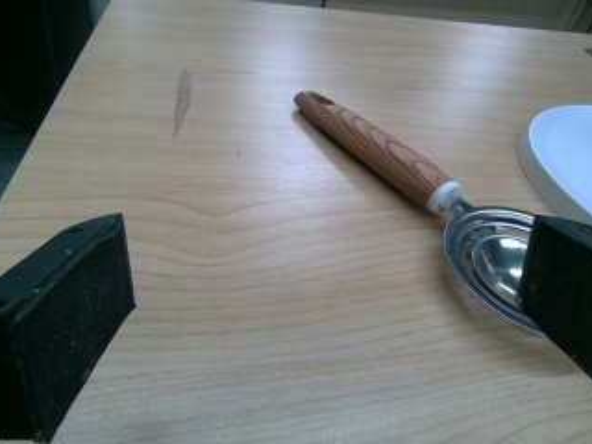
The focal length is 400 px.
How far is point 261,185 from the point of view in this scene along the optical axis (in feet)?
0.651

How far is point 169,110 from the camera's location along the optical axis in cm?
24.0

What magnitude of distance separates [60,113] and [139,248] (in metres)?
0.118

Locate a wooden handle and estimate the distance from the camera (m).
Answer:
(376, 148), 0.211 m

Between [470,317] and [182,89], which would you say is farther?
[182,89]

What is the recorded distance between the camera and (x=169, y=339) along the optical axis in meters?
0.132

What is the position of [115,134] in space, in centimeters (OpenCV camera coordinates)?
(-9.7, -4.7, 21.3)

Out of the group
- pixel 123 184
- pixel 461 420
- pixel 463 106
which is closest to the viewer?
pixel 461 420

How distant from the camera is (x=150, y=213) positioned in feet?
0.567

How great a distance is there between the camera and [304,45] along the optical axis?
0.354 m

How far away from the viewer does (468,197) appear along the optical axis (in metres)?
0.218

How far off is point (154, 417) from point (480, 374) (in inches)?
4.22

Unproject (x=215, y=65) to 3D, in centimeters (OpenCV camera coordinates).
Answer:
(-6.0, -11.6, 29.7)

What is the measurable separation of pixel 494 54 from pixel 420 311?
0.363m

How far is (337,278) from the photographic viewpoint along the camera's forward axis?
0.162 m

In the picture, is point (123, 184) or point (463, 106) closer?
point (123, 184)

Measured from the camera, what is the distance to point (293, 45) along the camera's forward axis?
0.350m

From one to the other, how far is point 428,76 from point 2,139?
1.252m
